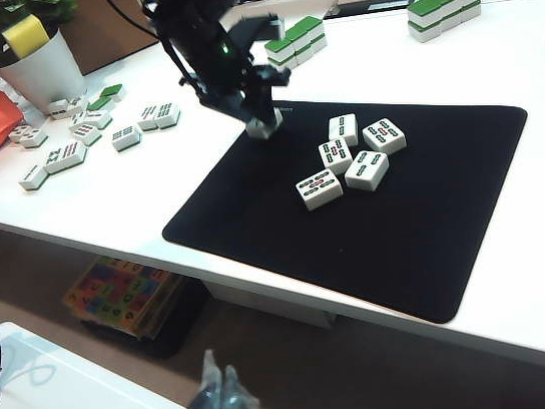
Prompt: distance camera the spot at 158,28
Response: around 47.2cm

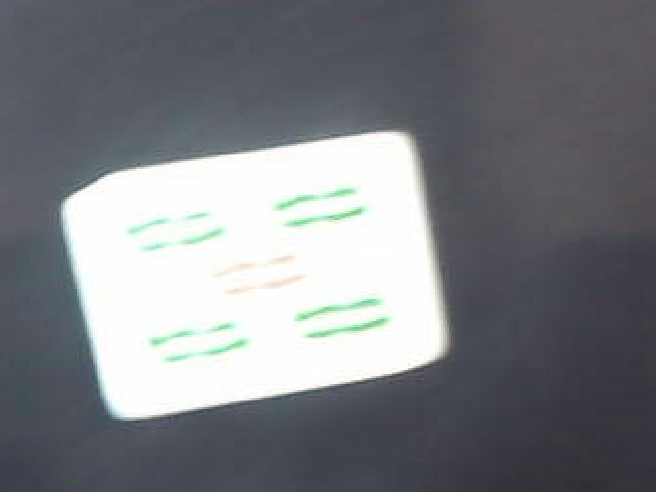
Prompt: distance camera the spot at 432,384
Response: around 14.4cm

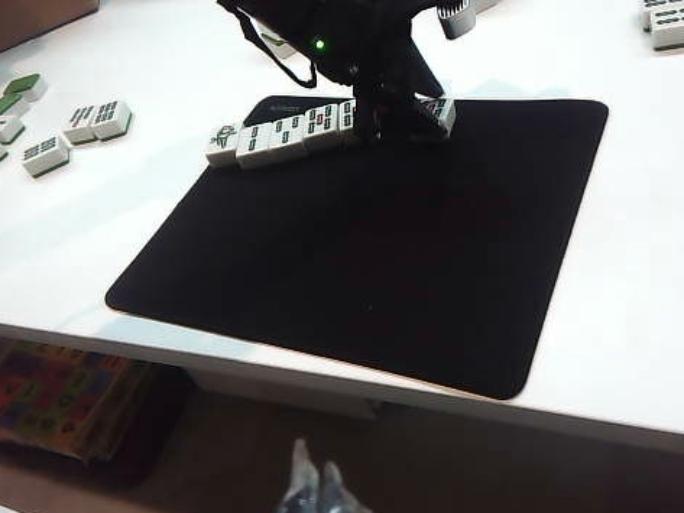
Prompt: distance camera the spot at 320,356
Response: around 46.3cm

